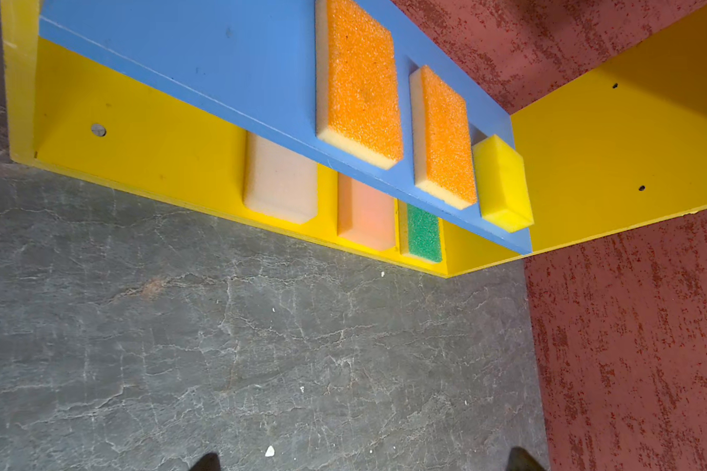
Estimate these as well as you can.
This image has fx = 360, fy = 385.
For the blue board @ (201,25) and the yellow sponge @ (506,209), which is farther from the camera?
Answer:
the yellow sponge
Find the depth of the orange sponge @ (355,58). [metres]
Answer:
0.265 m
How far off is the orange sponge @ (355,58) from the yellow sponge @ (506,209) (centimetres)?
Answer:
21.1 cm
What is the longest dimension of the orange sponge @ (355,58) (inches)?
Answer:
4.7 in
